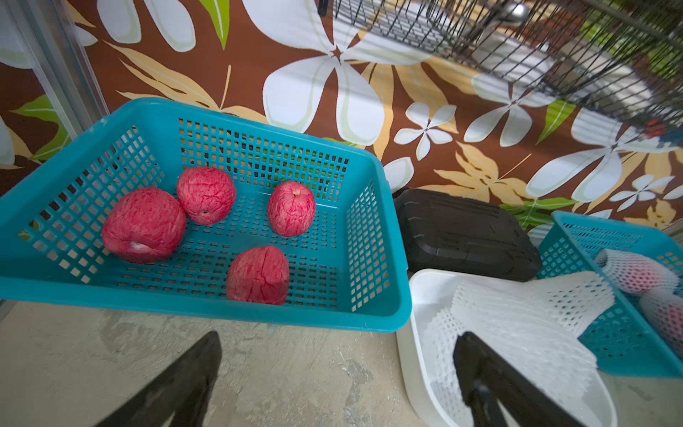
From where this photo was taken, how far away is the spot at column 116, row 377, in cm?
~22.0 centimetres
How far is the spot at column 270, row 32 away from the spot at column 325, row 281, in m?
~0.304 metres
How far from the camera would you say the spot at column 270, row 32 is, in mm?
~290 millimetres
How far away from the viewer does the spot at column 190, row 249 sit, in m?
~0.309 metres
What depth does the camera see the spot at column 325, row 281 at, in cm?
~33.2 centimetres
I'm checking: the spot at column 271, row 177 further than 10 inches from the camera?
yes
